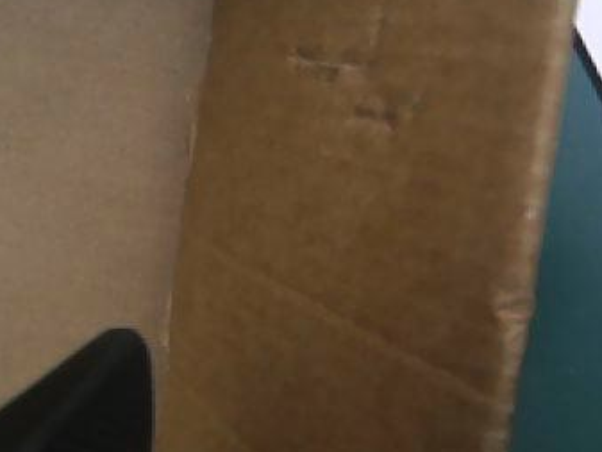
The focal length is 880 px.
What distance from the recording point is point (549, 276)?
22.0 cm

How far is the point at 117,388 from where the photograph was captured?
0.11m

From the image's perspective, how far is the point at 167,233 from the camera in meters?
0.23

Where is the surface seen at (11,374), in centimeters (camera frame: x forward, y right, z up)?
(23.1, -7.1, -3.6)

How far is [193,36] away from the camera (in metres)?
0.22

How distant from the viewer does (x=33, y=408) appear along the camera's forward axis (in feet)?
0.33

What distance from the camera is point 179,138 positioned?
221 mm

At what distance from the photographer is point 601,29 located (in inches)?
9.55

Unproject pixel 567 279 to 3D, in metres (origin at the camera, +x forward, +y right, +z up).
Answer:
(0.220, 0.067, -0.014)

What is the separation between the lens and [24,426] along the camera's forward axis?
0.314ft
